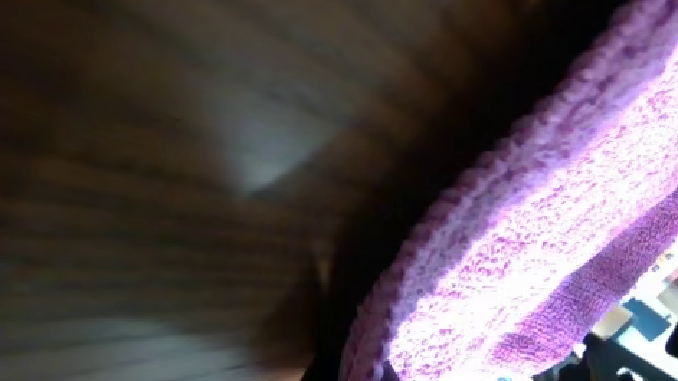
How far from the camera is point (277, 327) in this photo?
0.075 m

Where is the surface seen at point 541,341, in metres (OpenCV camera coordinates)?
(0.094, 0.070, 0.214)

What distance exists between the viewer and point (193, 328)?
0.061m

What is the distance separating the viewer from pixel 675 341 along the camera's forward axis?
29.0 centimetres

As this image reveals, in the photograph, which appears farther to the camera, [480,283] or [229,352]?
[480,283]

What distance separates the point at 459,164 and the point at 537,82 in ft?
0.057

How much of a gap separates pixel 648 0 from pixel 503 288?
0.103 m

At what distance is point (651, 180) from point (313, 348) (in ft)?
0.490

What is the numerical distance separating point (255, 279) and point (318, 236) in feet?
0.034

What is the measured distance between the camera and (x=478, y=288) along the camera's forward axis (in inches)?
5.38

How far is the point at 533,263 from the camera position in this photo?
15.3 cm

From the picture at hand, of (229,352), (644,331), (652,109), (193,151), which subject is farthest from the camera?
(644,331)

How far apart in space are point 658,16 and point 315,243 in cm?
6.2

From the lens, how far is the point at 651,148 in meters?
0.148

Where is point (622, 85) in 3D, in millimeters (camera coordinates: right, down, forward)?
(51, -19, 83)

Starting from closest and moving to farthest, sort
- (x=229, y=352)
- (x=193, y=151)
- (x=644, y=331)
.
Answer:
(x=193, y=151) → (x=229, y=352) → (x=644, y=331)

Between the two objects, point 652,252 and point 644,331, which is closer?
point 652,252

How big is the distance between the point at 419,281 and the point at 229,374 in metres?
0.036

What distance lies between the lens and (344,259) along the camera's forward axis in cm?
7.5

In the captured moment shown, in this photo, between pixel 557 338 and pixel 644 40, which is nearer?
pixel 644 40

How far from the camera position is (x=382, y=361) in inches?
2.76

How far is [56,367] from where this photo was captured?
0.164ft

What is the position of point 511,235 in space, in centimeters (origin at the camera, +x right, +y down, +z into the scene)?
(4.7, 1.2, 12.6)
